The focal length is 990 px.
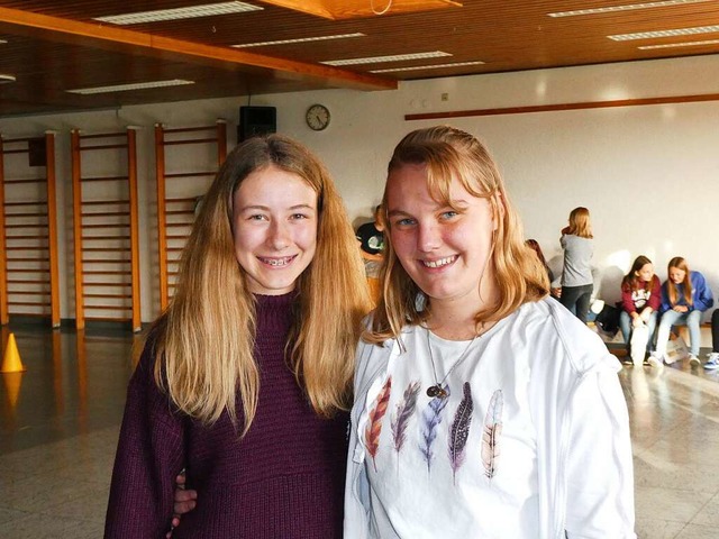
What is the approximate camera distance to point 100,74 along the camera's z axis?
10367 mm

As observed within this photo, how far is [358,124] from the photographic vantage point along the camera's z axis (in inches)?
473

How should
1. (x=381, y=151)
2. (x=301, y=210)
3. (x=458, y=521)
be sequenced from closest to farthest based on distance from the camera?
(x=458, y=521), (x=301, y=210), (x=381, y=151)

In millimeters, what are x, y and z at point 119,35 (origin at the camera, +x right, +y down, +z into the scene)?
(-1976, -1930, 8141)

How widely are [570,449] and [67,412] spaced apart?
251 inches

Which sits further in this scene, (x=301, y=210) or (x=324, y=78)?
(x=324, y=78)

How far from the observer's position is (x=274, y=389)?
183 cm

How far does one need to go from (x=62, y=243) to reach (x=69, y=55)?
5507mm

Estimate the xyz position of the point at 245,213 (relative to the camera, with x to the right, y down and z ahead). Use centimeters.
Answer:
(-21, -10, 181)

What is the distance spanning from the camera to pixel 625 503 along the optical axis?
146 cm

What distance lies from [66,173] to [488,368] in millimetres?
13053

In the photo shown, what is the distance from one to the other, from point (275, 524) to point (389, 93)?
34.0 ft

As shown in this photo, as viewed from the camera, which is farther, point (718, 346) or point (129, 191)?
point (129, 191)

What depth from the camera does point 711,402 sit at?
24.8ft

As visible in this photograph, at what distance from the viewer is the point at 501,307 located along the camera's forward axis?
5.31 ft

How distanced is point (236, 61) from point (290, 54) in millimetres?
561

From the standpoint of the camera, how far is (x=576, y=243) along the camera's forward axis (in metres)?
9.91

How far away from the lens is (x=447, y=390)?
160 cm

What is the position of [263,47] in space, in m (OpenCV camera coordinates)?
(-0.90, -2.08, 9.24)

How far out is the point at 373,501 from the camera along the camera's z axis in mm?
1690

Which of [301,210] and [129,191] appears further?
[129,191]

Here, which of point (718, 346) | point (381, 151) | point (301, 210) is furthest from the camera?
point (381, 151)

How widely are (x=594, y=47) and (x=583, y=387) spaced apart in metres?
8.66
